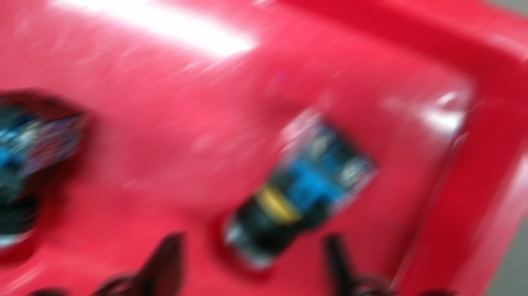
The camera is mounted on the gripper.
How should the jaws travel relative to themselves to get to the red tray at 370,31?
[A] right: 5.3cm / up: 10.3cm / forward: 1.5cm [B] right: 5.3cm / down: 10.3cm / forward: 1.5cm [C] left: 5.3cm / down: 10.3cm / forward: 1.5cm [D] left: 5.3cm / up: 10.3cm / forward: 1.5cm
[A]

